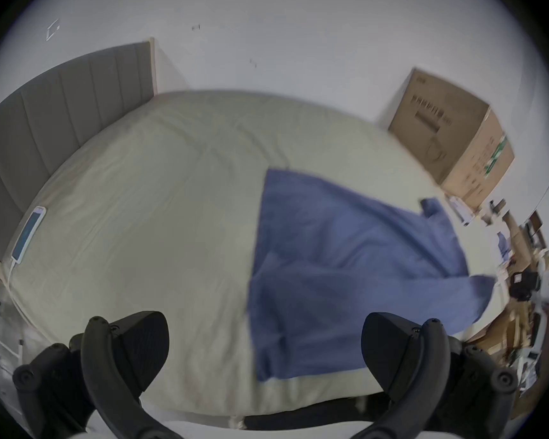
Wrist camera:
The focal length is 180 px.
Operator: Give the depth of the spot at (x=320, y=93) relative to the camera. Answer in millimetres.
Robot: 866mm.
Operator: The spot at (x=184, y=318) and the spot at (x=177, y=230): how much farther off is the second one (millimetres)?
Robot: 71mm.
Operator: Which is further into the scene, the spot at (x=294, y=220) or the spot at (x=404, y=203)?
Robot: The spot at (x=404, y=203).
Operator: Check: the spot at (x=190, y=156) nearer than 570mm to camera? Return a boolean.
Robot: True
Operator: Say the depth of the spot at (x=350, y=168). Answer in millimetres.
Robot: 449mm.
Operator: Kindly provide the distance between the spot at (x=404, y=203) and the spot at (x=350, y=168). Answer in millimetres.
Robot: 183mm.
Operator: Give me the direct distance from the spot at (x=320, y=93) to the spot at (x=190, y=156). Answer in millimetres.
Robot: 898mm.
